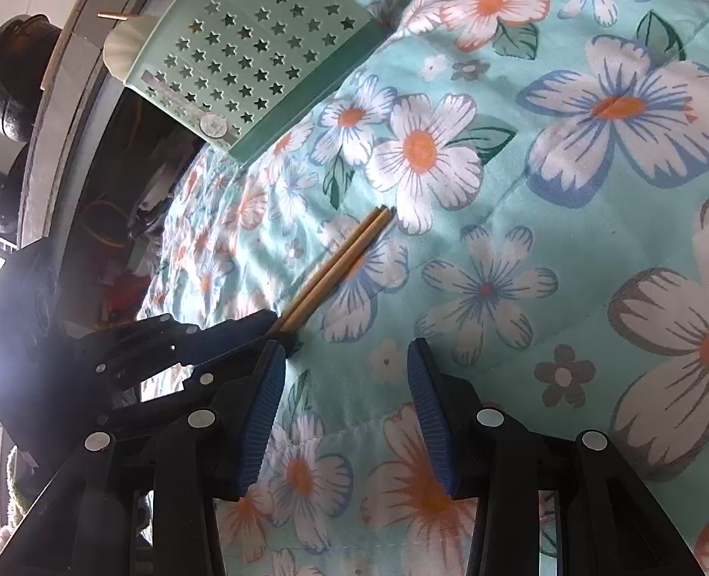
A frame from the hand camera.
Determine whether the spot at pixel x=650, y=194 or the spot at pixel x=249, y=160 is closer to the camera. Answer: The spot at pixel x=650, y=194.
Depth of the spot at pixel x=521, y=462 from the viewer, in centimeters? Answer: Somewhere near 6.4 cm.
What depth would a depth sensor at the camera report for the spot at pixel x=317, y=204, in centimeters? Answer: Approximately 19.2 cm.
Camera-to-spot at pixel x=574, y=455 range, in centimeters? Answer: 6.6 cm, roughly.
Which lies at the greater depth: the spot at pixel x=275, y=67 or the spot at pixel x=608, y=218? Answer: The spot at pixel x=275, y=67 lies farther out.
